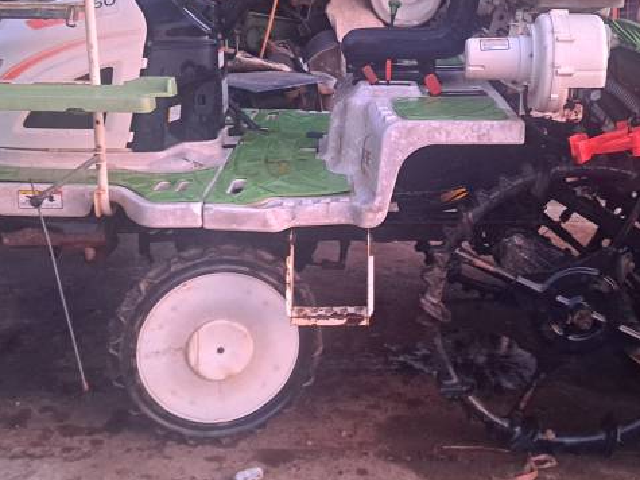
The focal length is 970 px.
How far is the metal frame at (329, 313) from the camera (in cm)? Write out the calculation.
Endpoints: (367, 231), (367, 326)
Real size: about 28.2 cm
Size in pixels = 326 - 231 = 95 px
Depth = focal length * real size / size in pixels = 970 * 28.2 / 95 = 287.9 cm
